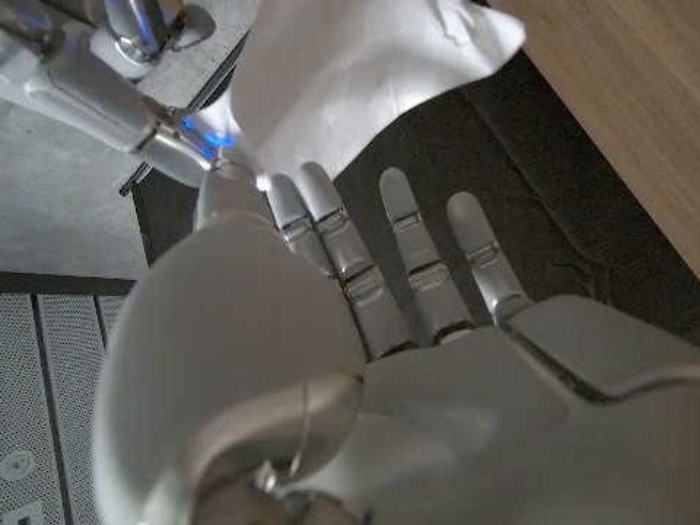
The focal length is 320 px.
What depth would a depth sensor at the camera report for the spot at (457, 175)? (in inches) Round it.
around 20 inches

Is the spot at (655, 168) more distant from the camera than 6 inches? Answer yes or no.
yes

Tell me the distance from the camera to the spot at (75, 24). (in inches) Round it.
around 5 inches

I need to know: is the spot at (521, 274) over 12 inches from the camera? Answer yes or no.
yes

How far into the scene is the spot at (29, 449), counting from the camera? (in inches) Round it.
around 40 inches

Give me the depth of the spot at (623, 309). (in inches) Round it.
around 16 inches

i need the depth for the spot at (107, 95)
(in inches) Round it.
around 4 inches

